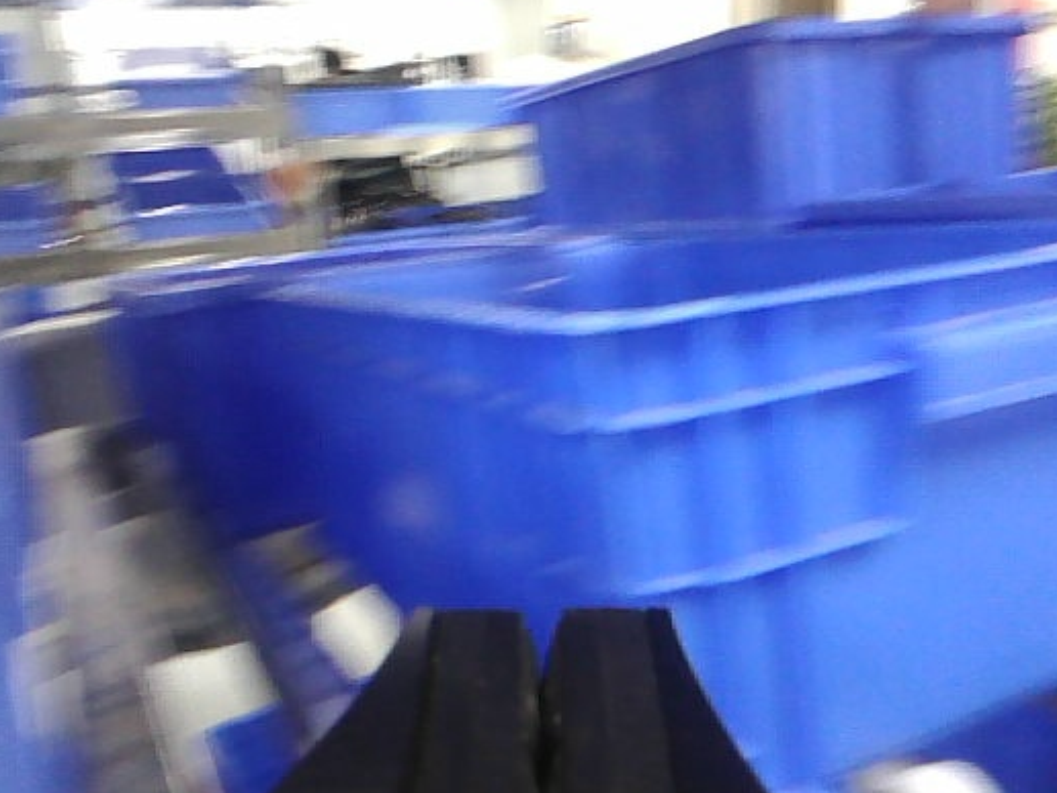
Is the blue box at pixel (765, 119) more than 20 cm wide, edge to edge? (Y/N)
N
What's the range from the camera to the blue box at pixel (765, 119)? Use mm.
About 850 mm
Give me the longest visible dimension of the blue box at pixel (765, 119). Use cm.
About 44.3 cm
